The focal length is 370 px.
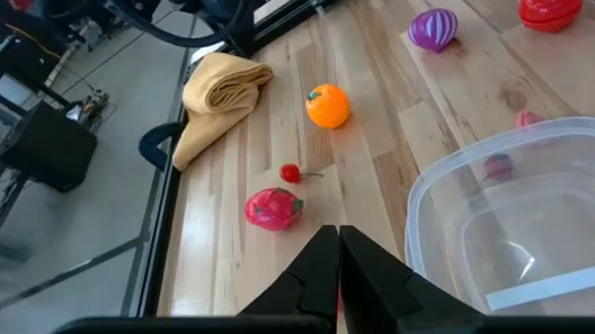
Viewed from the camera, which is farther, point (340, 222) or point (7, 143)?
point (7, 143)

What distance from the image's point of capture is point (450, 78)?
1.325 feet

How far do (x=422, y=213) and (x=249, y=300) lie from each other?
0.651ft

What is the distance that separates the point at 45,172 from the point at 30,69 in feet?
4.34

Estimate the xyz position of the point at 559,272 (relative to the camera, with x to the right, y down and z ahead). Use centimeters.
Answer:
(18.2, 7.3, 24.2)

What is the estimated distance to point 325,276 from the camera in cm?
7.2

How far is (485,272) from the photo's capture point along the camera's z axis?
26.9cm

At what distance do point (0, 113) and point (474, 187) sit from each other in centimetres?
420.1

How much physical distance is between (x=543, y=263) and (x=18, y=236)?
418.0 cm

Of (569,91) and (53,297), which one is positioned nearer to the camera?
(569,91)

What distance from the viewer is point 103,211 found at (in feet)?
9.02

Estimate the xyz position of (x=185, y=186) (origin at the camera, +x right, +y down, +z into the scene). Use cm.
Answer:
(-17.7, 3.1, 58.5)

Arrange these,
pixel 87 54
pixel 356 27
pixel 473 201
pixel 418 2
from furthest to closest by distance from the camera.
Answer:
pixel 87 54, pixel 356 27, pixel 418 2, pixel 473 201

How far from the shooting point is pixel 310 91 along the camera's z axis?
1.782 ft

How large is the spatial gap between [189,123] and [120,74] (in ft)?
14.62

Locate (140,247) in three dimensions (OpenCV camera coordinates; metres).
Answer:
(-0.941, 0.489, 2.201)

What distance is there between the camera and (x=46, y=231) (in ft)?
10.26

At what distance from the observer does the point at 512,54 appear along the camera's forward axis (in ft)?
1.23

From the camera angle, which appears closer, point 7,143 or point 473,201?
point 473,201

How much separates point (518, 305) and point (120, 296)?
221.8 cm

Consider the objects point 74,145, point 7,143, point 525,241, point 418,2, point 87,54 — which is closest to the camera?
point 525,241

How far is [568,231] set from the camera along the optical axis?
25.4 cm

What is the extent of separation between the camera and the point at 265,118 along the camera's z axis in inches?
22.35
